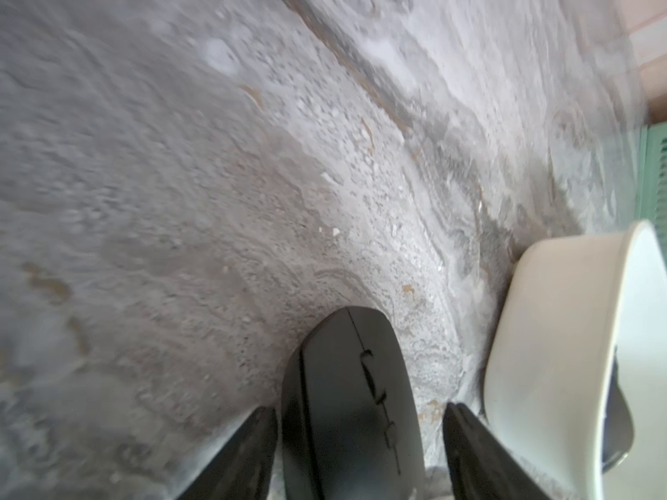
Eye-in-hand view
What is the projected distance from the fingertips to the storage box at [551, 324] along the approach direction (mm)?
61 mm.
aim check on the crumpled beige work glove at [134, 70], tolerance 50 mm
No crumpled beige work glove in this image.
How far forward must the end effector still travel before its fingertips draw level with the black mouse at [348, 368] (mm)?
10 mm.
